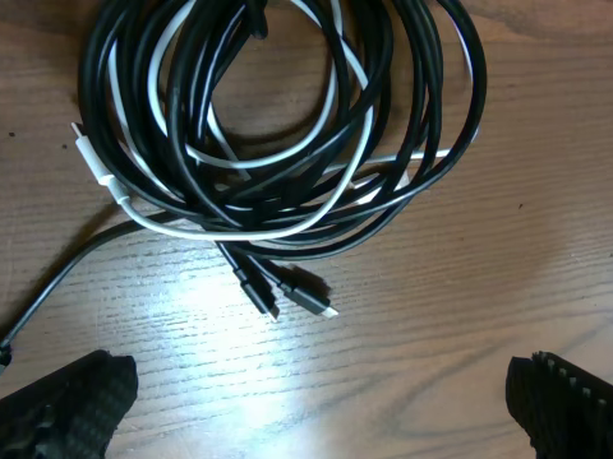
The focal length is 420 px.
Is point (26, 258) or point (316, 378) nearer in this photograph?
point (26, 258)

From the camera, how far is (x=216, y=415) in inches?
8.63

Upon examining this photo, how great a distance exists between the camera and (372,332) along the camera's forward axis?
227mm

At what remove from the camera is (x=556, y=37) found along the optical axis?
190 mm

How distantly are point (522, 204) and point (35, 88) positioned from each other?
0.23m

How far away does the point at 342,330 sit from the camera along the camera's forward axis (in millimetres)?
221

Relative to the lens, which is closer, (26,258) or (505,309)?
(26,258)

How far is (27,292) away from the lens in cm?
16.9

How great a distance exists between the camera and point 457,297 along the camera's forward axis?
235mm

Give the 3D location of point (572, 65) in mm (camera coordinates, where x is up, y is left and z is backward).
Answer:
(81, -132, -198)

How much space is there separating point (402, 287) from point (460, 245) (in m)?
0.04

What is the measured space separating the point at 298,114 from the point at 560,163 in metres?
0.15

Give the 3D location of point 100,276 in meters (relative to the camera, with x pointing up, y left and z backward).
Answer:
(-0.019, 0.085, -0.175)

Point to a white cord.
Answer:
(116, 198)

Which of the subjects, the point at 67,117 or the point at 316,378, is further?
the point at 316,378

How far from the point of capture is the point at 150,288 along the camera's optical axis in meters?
0.18

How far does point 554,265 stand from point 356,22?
7.45 inches

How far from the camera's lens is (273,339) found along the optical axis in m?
0.21
